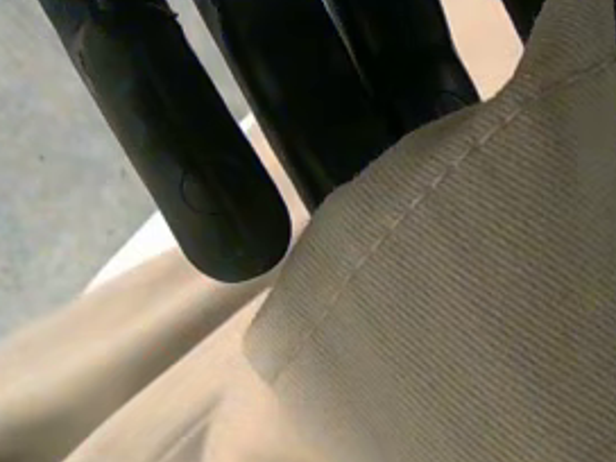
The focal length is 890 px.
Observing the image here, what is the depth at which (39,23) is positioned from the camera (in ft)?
2.278

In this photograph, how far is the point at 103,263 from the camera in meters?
0.728

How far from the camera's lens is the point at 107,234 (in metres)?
0.726

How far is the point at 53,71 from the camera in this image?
2.299ft

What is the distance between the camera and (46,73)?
69.9 centimetres

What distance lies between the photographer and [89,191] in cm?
71.8

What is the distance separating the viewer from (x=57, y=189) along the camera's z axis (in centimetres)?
71.0

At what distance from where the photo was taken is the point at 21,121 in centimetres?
69.7
